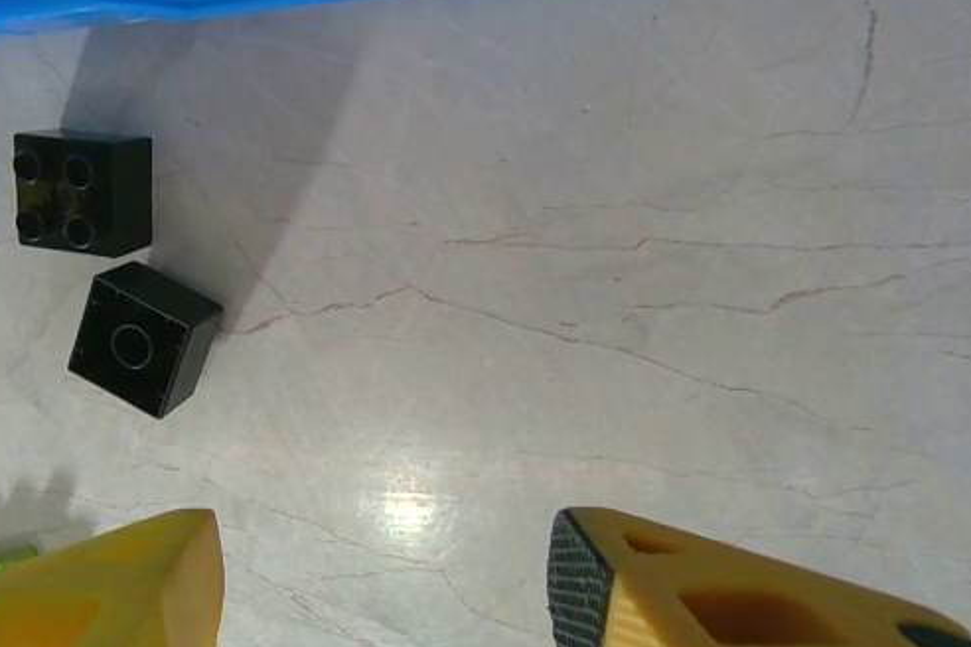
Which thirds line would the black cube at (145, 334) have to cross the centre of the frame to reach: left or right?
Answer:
right
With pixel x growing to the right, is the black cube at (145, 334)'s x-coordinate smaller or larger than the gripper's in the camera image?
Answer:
smaller
